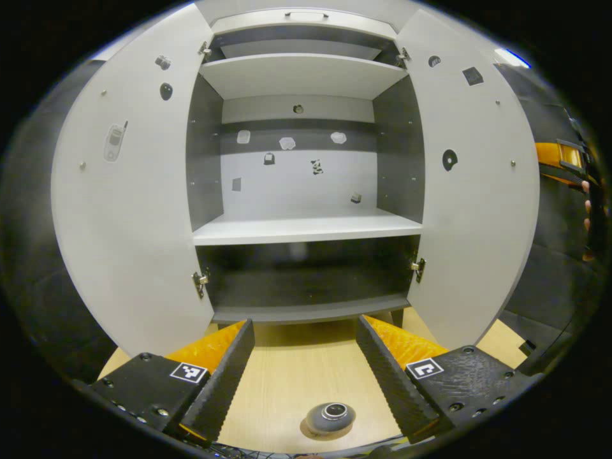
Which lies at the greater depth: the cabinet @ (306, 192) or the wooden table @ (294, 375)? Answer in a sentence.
Seen from the camera, of the cabinet @ (306, 192) and the wooden table @ (294, 375) the further one is the cabinet.
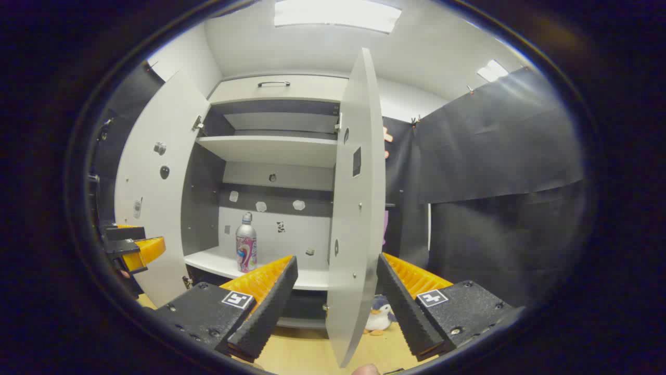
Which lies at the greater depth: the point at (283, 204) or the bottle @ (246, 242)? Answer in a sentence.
Seen from the camera, of the point at (283, 204) and the bottle @ (246, 242) the further one is the point at (283, 204).
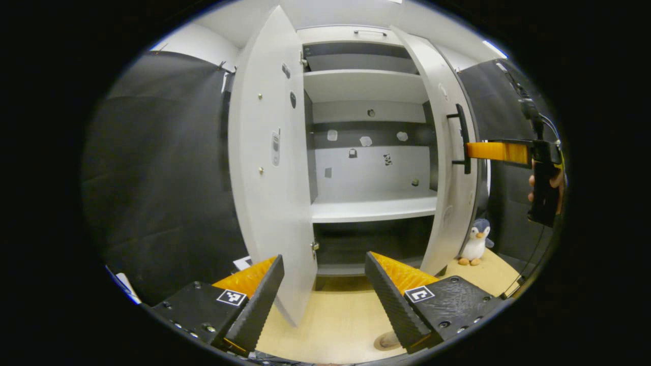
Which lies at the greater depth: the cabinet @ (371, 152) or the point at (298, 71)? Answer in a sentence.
Seen from the camera, of the cabinet @ (371, 152) and the point at (298, 71) the further one is the cabinet @ (371, 152).
